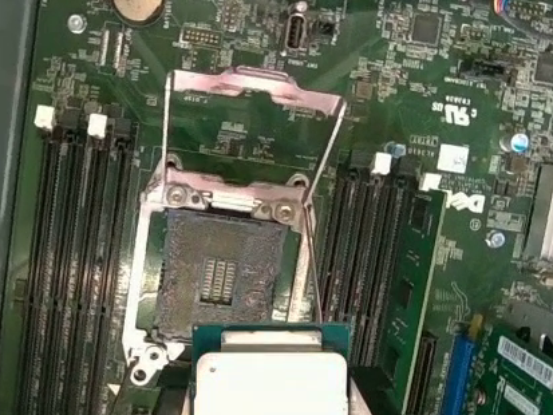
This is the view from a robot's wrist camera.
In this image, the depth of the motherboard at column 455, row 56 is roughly 9.2 in.
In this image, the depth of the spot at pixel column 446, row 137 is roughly 9.4 in.
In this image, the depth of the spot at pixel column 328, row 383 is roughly 5.7 in.
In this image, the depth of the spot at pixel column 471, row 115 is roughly 9.4 in.
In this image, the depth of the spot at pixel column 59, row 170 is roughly 8.6 in.
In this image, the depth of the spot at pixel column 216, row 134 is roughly 8.9 in.
